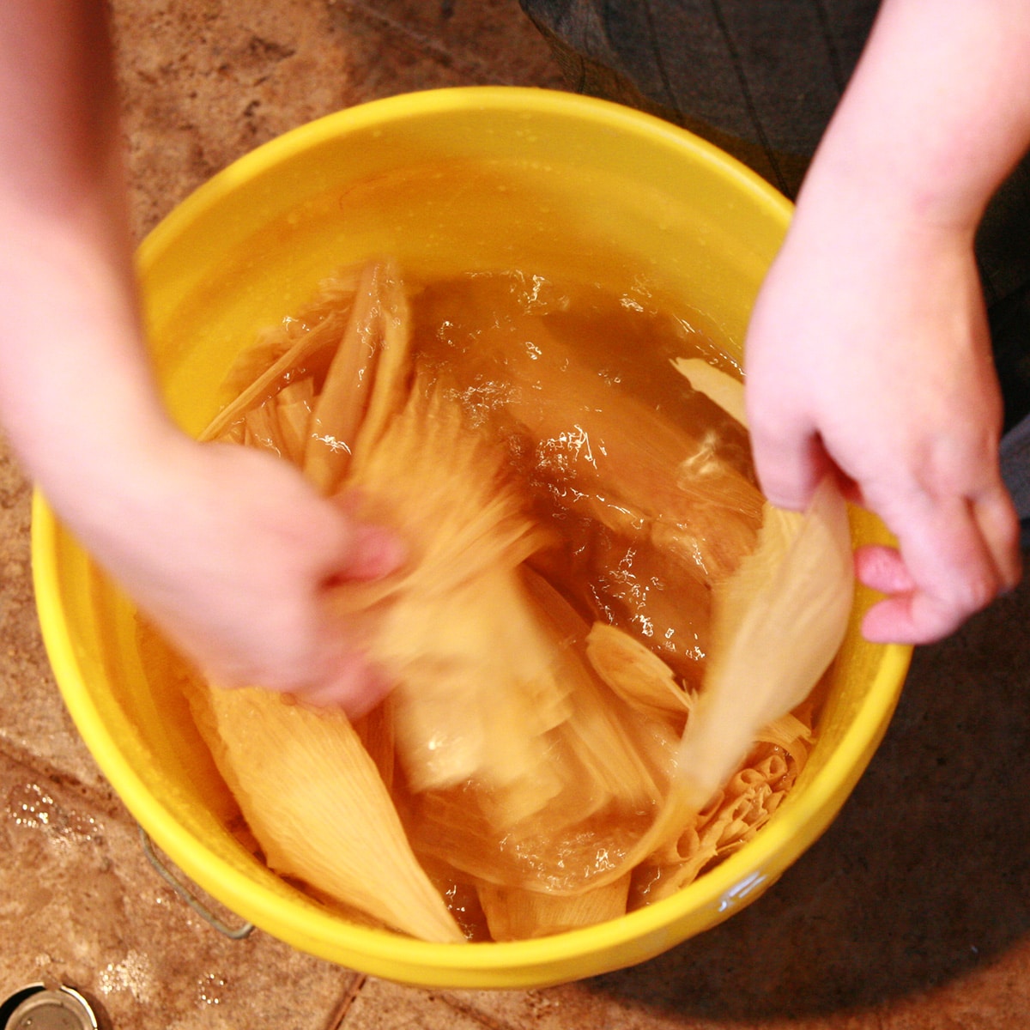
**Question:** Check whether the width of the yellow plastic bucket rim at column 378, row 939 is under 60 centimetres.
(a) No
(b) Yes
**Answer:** (b)

